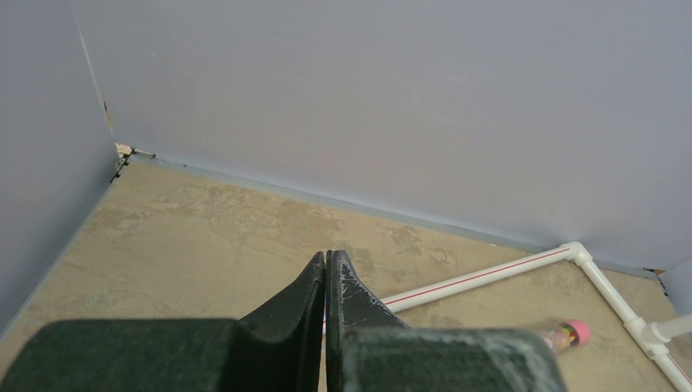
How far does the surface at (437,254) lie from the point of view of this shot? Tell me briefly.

25.3 inches from the camera.

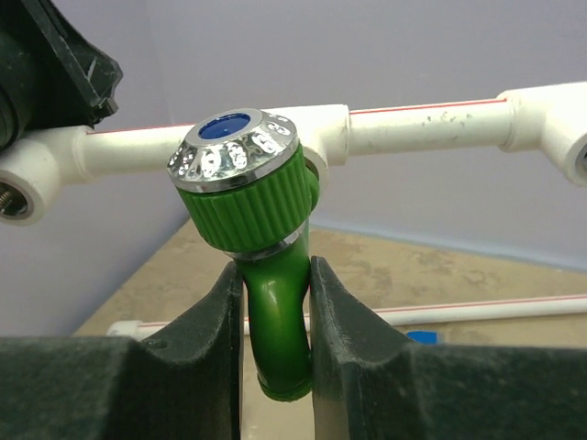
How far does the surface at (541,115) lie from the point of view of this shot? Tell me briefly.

7.9 inches from the camera.

